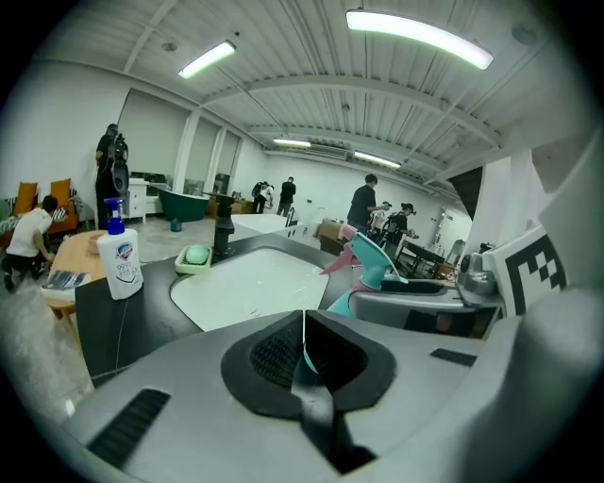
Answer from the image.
Report the depth value at the point at [304, 133]. (Unit: feet) No need to be exact. Reply in plain English. Answer: I'd say 10 ft.
How far into the scene is the point at [281, 192], counting from the camera (feet)? No need to be exact. Reply in plain English. Answer: I'd say 13 ft.
Checking: how far is the white sink from my camera right now (feet)? No need to be exact. Reply in plain English. (Use "NOT_FOUND" if it's out of view.) Answer: Depth: 1 ft.
